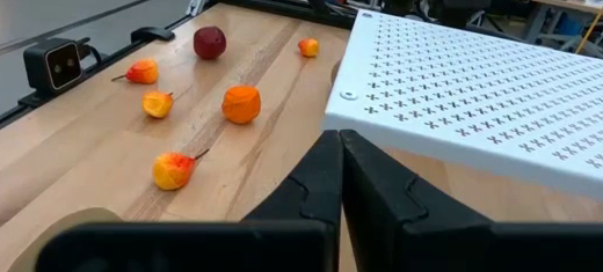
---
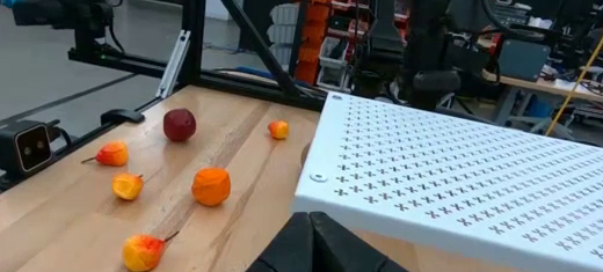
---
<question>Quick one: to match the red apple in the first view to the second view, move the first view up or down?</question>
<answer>Down</answer>
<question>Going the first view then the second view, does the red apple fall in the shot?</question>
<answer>Yes</answer>
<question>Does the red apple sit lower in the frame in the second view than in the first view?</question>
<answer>Yes</answer>
